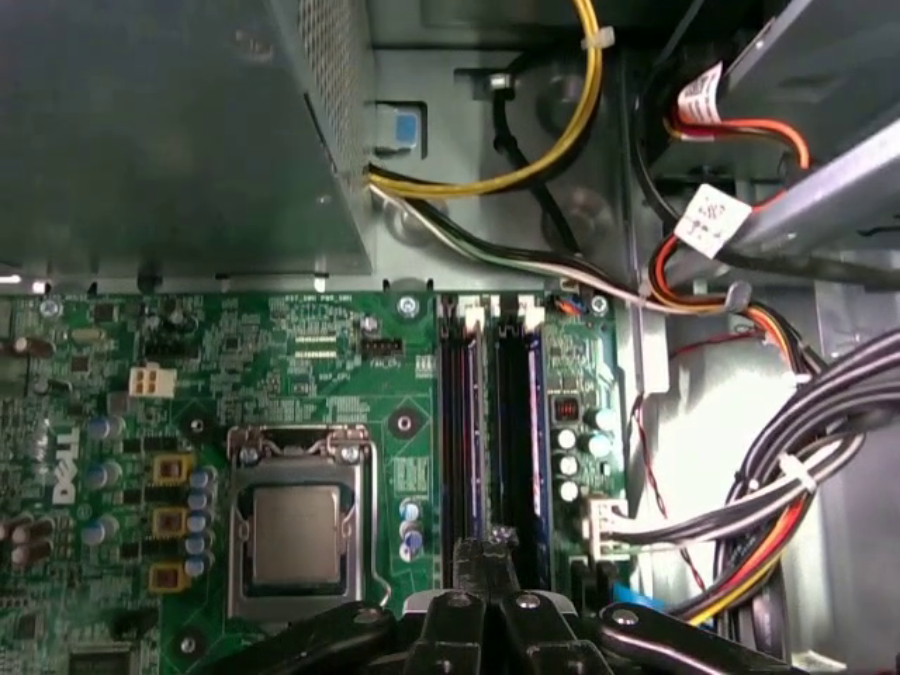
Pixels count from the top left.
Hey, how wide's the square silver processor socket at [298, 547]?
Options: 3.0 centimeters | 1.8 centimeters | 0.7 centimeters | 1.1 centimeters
3.0 centimeters
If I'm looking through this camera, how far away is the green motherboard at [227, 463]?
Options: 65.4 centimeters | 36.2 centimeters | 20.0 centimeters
20.0 centimeters
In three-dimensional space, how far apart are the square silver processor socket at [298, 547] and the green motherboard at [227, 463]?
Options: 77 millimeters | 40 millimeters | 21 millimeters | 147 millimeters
40 millimeters
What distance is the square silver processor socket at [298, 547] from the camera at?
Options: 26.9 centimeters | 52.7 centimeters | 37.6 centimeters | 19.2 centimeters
19.2 centimeters
